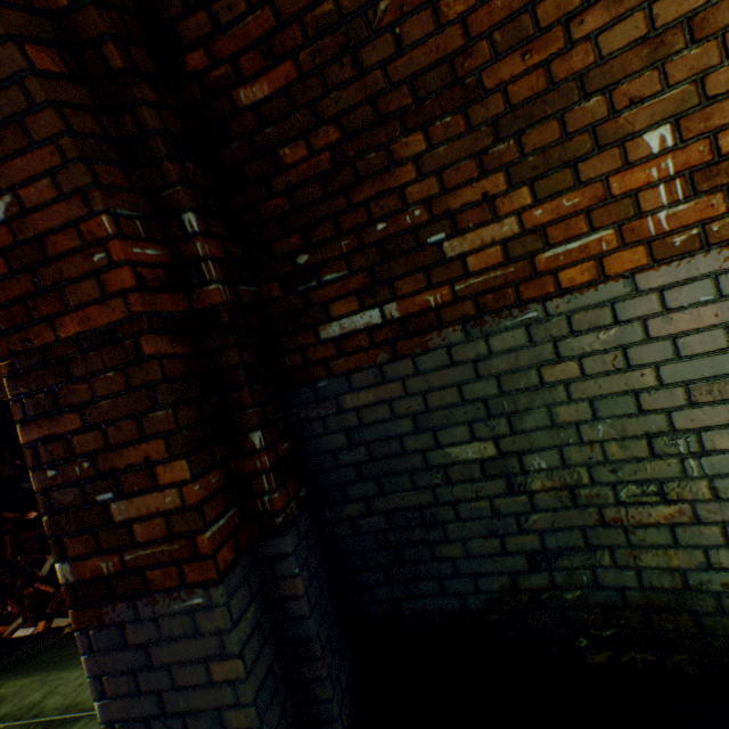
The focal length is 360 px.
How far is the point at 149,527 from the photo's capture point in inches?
53.3

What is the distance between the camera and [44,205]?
1245 millimetres

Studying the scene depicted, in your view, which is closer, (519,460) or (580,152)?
(580,152)

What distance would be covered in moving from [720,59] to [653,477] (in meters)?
1.47

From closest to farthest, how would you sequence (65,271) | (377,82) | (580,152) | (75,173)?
(75,173) → (65,271) → (580,152) → (377,82)

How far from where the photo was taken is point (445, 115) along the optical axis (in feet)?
4.96

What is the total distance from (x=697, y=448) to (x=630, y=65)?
141cm

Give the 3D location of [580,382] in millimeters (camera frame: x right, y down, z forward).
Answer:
(904, 74, 1526)

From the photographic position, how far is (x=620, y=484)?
1518 mm

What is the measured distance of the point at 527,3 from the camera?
51.4 inches

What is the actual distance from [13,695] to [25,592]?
3262 millimetres

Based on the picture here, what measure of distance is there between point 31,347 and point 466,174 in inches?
72.6

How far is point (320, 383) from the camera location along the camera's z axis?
1.89 m

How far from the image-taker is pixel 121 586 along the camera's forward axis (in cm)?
138

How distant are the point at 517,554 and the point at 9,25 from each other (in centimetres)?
264

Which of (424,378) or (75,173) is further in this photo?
(424,378)

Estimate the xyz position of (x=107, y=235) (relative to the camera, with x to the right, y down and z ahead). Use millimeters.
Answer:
(-882, -444, 1252)

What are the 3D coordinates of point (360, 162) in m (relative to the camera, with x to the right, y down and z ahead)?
(-0.02, -0.91, 1.65)

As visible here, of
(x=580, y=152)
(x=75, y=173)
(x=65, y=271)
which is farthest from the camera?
(x=580, y=152)

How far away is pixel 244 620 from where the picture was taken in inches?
55.3

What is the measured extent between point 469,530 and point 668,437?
913 millimetres

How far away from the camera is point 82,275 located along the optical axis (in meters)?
1.29

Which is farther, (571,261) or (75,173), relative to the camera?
(571,261)
